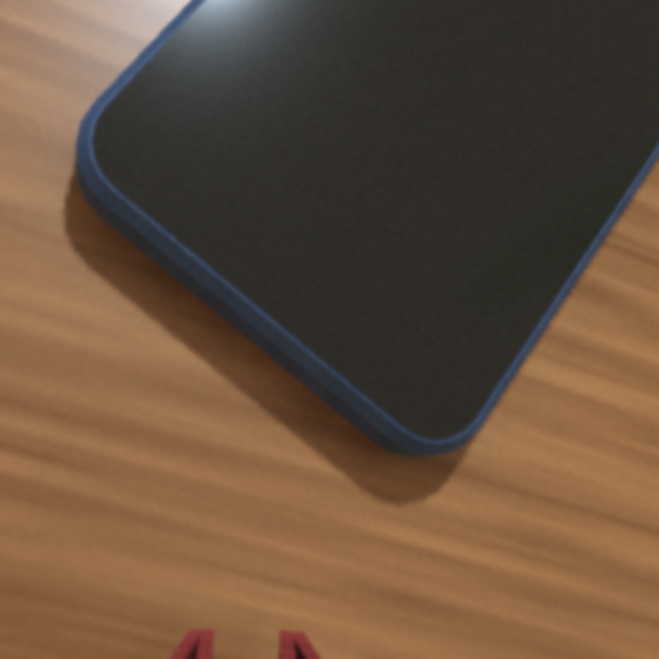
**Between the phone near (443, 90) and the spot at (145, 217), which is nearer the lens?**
Looks like the spot at (145, 217).

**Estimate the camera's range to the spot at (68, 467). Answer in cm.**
The spot at (68, 467) sits about 9.0 centimetres away.

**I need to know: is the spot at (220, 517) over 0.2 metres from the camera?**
no

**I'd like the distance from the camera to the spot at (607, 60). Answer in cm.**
Somewhere near 12.7 centimetres.

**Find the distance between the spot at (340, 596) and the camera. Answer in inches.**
The camera is 3.9 inches from the spot at (340, 596).

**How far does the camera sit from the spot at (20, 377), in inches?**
Around 3.6 inches.

